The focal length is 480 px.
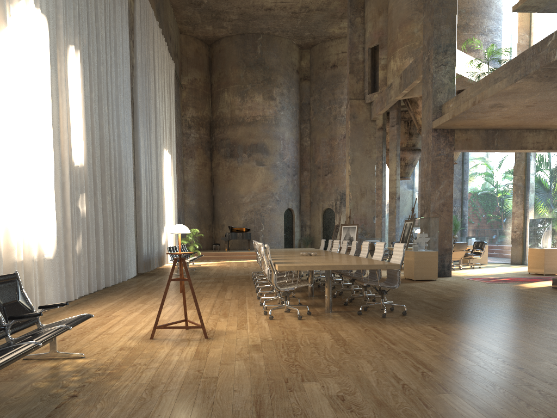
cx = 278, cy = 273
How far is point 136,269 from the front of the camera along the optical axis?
1381 centimetres

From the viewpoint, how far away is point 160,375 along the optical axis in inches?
156

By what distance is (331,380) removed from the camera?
3.80 meters

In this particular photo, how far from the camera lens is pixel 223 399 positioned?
11.1 ft

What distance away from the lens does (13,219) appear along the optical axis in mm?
5935

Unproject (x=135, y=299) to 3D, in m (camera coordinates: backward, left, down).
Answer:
(-8.80, 2.63, 0.47)

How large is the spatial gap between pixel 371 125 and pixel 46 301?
1549 cm

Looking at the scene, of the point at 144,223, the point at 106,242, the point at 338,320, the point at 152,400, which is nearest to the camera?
the point at 152,400

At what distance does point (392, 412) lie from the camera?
3105 mm

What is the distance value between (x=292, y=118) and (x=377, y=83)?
22.5 feet

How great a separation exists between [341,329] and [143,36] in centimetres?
1236

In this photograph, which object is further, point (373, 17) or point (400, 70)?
point (373, 17)

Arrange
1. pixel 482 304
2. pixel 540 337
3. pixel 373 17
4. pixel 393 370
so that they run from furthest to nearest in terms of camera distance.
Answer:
pixel 373 17, pixel 482 304, pixel 540 337, pixel 393 370

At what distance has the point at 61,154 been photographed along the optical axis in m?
7.79

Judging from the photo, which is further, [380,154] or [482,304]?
[380,154]

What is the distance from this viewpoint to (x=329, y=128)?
2602 cm

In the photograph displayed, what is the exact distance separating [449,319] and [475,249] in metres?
10.2

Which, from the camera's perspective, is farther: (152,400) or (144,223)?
(144,223)

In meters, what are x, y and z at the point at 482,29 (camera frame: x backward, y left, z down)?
(-14.96, -6.39, -7.63)

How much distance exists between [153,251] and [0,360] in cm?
1279

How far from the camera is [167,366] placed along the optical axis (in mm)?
4255

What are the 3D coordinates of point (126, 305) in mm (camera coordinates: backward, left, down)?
(-8047, 2559, 528)

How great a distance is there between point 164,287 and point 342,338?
6.41 metres
